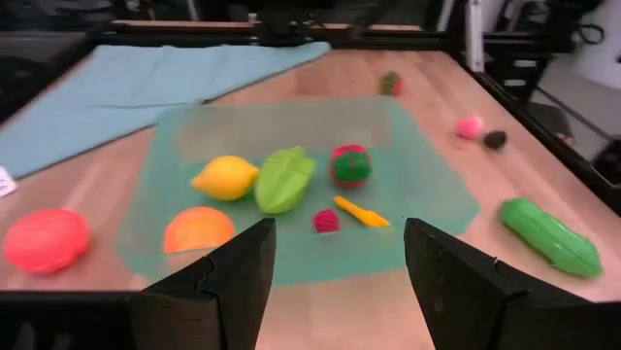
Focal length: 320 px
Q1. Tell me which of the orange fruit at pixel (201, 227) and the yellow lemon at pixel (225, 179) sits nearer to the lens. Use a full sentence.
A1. In the comparison between the orange fruit at pixel (201, 227) and the yellow lemon at pixel (225, 179), the closer to the camera is the orange fruit.

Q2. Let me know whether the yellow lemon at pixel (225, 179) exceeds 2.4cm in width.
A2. yes

